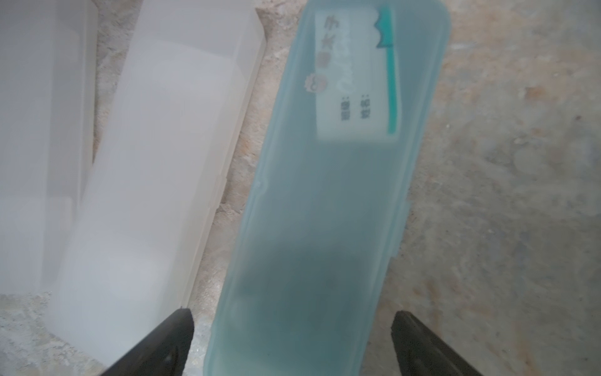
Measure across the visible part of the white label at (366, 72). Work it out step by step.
Real size ~ 4.4 cm
Edges: (312, 72), (398, 72)
Size in the image = 398 - 312 = 86 px
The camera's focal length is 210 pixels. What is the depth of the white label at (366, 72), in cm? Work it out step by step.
Depth = focal length * real size / size in the image = 210 * 4.4 / 86 = 10.7 cm
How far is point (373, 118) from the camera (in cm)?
10.8
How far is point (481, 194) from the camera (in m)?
0.110
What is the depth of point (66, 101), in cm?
16.0
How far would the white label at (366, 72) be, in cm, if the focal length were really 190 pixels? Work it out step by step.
Depth = focal length * real size / size in the image = 190 * 4.4 / 86 = 9.7 cm
